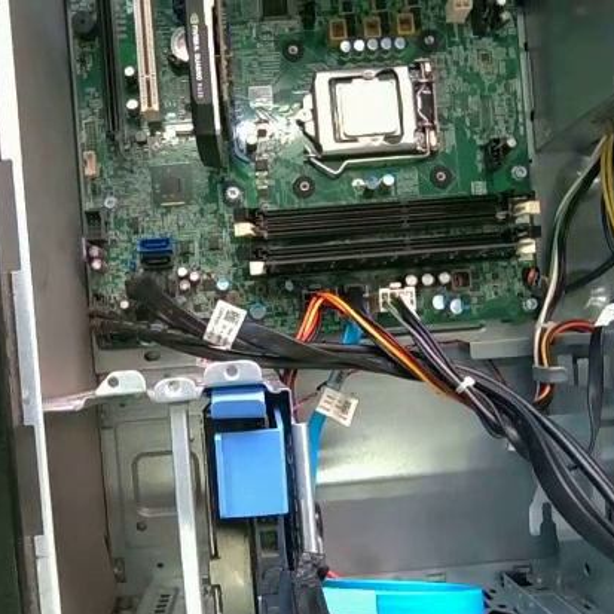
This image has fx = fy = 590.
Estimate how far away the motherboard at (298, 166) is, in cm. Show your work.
Physical size ≈ 24.2 cm
Endpoints: (81, 166), (528, 166)
Size in the image = 528 - 81 = 447 px
Distance from the camera = focal length · physical size / size in the image = 590 · 24.2 / 447 = 31.9 cm
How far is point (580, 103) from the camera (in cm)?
28.6
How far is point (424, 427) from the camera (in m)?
0.338
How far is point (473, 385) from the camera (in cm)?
26.7
